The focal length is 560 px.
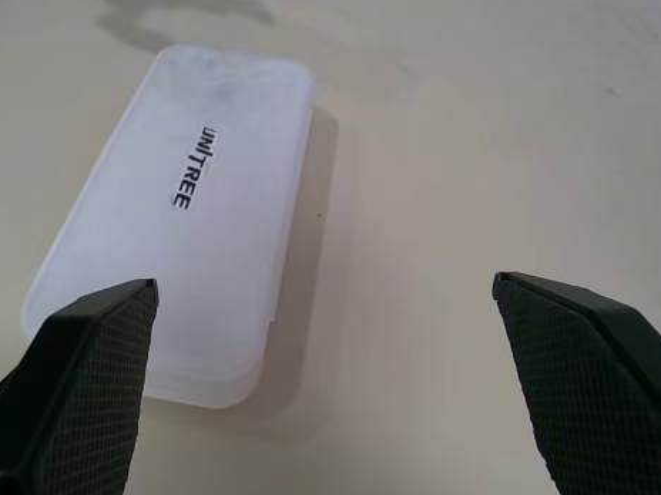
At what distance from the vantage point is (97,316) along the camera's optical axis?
74 mm

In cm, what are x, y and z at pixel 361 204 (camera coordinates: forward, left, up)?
(24.2, -1.3, 1.9)

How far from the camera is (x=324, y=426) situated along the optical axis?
16.6 cm

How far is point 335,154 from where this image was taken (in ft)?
0.85

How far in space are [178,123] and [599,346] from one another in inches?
7.43

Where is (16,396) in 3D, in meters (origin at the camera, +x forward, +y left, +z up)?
(0.060, 0.035, -0.017)

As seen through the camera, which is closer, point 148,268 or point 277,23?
point 148,268

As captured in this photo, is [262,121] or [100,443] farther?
[262,121]

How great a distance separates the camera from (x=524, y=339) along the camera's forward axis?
0.312ft

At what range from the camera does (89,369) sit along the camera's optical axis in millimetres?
67

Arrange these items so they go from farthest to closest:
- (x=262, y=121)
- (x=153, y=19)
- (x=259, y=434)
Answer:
(x=153, y=19), (x=262, y=121), (x=259, y=434)

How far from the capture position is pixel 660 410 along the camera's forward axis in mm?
63

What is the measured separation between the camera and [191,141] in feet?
0.72

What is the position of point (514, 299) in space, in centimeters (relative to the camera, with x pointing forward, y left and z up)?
(9.8, -3.1, -0.9)

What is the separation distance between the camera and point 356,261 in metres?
0.22

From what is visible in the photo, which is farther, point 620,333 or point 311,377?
point 311,377

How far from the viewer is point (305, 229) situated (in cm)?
22.5

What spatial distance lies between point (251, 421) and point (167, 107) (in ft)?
0.44

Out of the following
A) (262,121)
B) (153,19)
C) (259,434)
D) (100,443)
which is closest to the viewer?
(100,443)

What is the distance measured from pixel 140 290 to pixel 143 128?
0.473 ft

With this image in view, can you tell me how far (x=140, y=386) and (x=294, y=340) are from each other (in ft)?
0.34

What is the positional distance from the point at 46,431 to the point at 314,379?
0.422ft
